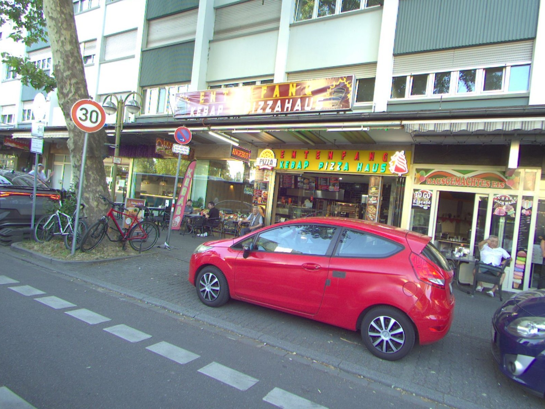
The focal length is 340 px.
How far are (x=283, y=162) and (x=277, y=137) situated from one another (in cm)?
89

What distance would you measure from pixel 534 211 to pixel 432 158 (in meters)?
2.55

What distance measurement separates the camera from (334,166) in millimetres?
10053

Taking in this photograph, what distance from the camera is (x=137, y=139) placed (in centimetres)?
1393

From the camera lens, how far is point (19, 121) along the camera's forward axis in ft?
67.2

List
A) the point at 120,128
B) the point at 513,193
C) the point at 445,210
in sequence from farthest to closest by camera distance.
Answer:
the point at 445,210, the point at 120,128, the point at 513,193

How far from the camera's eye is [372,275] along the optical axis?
12.4 ft

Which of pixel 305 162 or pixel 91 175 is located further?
pixel 305 162

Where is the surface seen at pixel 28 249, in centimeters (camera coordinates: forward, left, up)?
(695, 496, -88)

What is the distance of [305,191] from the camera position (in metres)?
15.2

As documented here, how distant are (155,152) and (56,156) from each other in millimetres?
10757

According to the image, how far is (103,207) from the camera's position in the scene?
745 cm

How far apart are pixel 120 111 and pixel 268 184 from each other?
5.05 m

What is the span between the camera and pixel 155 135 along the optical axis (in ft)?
41.7

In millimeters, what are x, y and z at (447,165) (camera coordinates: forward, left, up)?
(8631, -4527, 969)

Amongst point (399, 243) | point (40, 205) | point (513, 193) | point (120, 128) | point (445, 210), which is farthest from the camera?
point (445, 210)

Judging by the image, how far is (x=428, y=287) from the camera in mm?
3586

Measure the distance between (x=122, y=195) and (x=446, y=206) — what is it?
49.1 feet

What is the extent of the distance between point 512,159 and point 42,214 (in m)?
10.9

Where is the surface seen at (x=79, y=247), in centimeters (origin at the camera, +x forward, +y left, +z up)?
(679, 386, -84)

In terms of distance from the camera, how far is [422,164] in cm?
894

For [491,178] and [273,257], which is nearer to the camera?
[273,257]

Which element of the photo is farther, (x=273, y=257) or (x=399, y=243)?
(x=273, y=257)
